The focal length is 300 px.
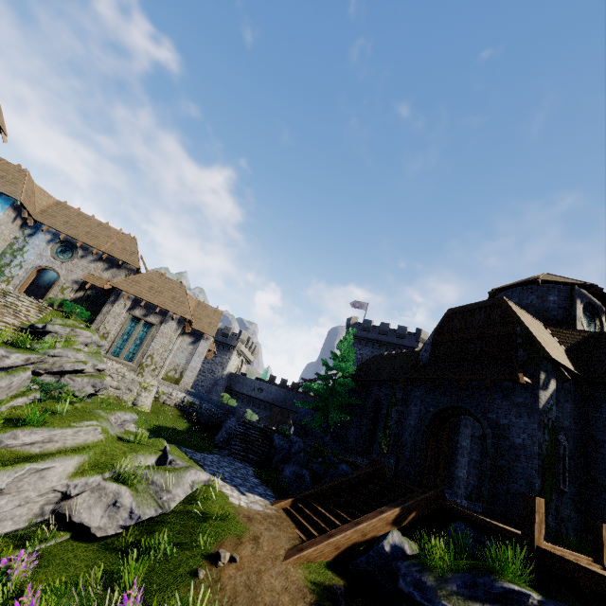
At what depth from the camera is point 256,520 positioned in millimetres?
9023

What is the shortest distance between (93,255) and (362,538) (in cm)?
2951

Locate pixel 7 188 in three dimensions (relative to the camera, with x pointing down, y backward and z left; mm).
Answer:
(-8608, -22859, 22324)

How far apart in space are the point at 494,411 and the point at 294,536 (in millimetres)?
8921

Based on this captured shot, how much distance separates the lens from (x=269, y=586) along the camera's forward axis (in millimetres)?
6805

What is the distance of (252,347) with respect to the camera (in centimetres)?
5500

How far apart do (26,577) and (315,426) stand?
18.2 meters

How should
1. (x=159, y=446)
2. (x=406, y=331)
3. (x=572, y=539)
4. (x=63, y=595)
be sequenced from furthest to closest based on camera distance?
(x=406, y=331) > (x=159, y=446) > (x=572, y=539) > (x=63, y=595)

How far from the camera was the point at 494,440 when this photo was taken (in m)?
11.5

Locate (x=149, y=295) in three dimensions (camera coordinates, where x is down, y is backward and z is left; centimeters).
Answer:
(-60, -2542, 1291)

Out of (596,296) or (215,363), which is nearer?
(596,296)

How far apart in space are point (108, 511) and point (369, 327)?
40.1m

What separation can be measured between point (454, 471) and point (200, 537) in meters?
13.3

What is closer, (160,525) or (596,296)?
(160,525)

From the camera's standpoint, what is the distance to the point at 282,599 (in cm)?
661

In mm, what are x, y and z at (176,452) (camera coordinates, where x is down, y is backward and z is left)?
(5272, -10711, 4468)

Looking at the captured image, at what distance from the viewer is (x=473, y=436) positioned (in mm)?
20828

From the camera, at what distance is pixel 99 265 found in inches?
1070

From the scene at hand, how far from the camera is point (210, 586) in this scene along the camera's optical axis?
21.3ft

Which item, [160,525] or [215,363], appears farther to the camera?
[215,363]

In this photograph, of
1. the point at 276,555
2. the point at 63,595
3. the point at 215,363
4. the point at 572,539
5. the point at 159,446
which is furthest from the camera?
the point at 215,363

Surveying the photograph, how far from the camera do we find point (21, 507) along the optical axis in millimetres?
7012

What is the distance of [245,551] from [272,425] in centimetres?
3625
